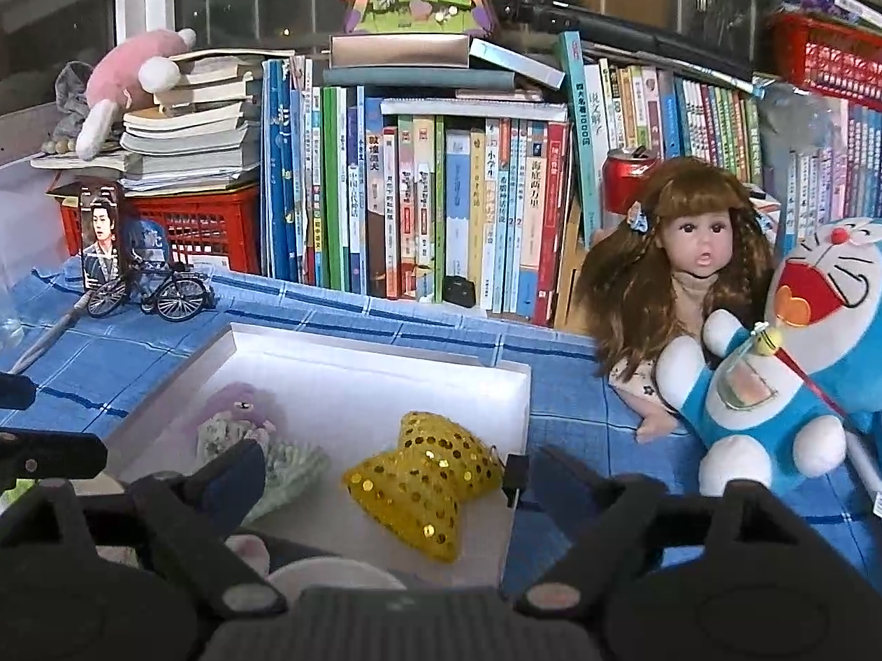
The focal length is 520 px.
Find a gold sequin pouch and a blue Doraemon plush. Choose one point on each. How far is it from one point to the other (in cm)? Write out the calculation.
Gold sequin pouch: at (407, 494), depth ≈ 28.9 cm
Blue Doraemon plush: at (850, 321), depth ≈ 24.2 cm
Offset across the image ≈ 29.9 cm
Depth offset = 28.9 - 24.2 = 4.7 cm
Distance = √(offset across the image² + depth offset²) = √(29.9² + 4.7²) = 30.3 cm
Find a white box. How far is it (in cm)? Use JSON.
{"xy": [341, 393], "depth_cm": 45.5}
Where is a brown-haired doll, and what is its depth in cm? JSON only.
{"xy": [687, 254], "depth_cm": 40.2}
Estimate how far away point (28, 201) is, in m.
0.634
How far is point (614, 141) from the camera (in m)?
0.514
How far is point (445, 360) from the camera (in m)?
0.463
